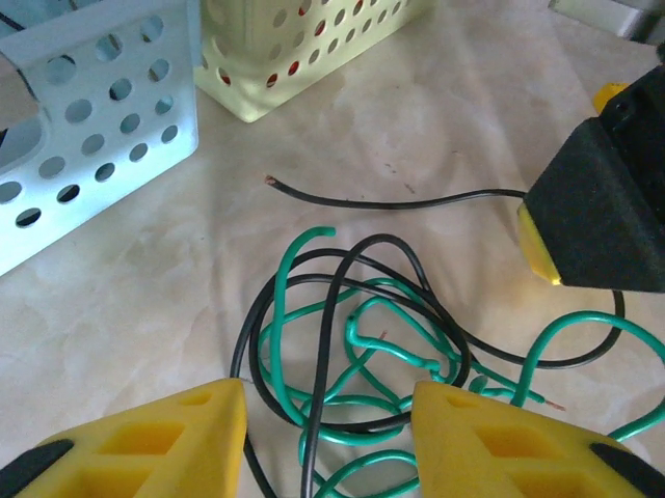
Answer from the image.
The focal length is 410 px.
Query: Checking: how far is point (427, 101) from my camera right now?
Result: 23.5 centimeters
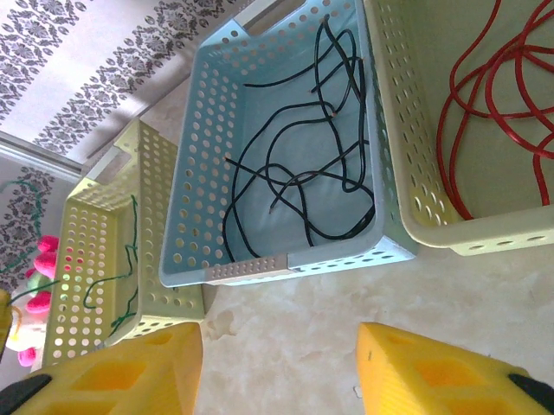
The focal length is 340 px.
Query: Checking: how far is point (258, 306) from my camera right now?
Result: 32.4 centimeters
